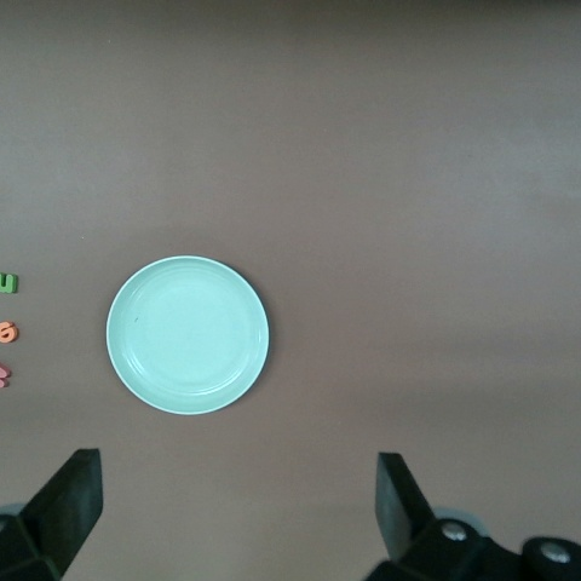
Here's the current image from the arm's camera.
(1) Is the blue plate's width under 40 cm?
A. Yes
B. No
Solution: A
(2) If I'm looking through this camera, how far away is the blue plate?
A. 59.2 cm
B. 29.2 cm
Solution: A
